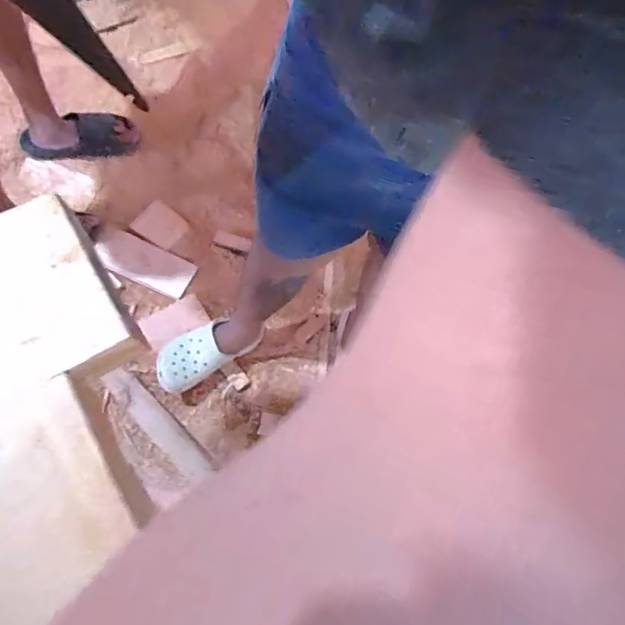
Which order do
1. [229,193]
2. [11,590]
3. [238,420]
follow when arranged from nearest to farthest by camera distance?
[11,590], [238,420], [229,193]

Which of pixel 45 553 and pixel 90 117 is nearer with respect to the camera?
pixel 45 553

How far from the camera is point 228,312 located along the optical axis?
116.8cm

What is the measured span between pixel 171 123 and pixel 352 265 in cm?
62.1

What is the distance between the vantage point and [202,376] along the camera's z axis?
106.9 centimetres

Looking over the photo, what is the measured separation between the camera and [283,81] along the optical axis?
0.489m

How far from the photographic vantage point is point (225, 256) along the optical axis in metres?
1.223

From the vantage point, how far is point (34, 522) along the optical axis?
275 mm

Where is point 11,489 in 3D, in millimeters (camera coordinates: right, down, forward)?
(-173, 102, 279)

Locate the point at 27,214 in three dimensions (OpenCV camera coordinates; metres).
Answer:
(-0.194, -0.067, 0.330)

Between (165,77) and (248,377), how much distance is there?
87.6 centimetres

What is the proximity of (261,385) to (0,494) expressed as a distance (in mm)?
873

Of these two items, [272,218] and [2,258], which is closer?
[2,258]

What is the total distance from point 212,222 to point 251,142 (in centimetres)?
25.8

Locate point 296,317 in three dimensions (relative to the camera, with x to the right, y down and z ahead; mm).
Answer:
(-40, 13, 1201)

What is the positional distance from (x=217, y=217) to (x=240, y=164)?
0.170m

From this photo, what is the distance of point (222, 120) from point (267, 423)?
813 millimetres

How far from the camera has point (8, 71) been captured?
1007 millimetres

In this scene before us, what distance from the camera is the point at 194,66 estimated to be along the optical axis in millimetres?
1323

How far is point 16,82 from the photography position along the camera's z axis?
3.360 feet

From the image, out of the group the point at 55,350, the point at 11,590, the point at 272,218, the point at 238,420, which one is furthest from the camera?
the point at 238,420

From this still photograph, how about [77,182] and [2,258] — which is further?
[77,182]

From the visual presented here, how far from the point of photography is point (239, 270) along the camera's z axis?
1.210m
